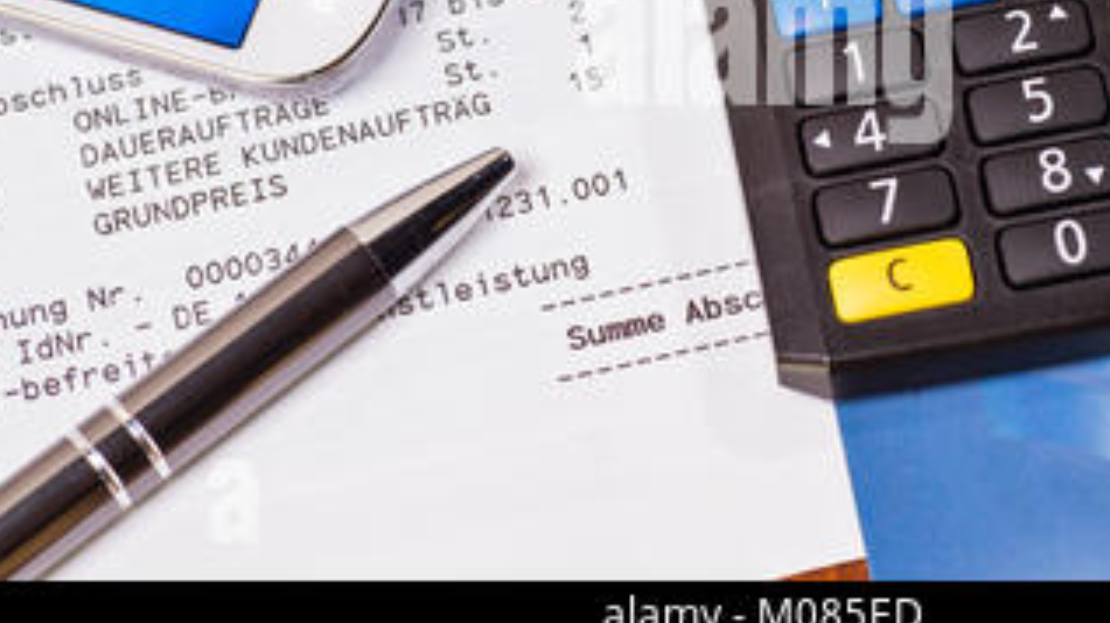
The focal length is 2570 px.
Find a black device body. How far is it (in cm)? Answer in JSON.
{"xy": [1104, 54], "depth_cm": 27.3}
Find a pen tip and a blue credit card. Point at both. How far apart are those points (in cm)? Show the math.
Pen tip: at (432, 211), depth: about 27.9 cm
Blue credit card: at (1104, 463), depth: about 27.3 cm
Gap across the image: about 7.7 cm
Depth gap = 27.9 - 27.3 = 0.6 cm
Distance = sqrt(gap across the image^2 + depth gap^2) = sqrt(7.7^2 + 0.6^2) = 7.7 cm
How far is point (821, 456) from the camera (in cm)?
27.6
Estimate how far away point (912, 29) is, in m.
0.274
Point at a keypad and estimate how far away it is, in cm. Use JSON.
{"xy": [1038, 113], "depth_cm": 27.1}
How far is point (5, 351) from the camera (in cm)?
28.1
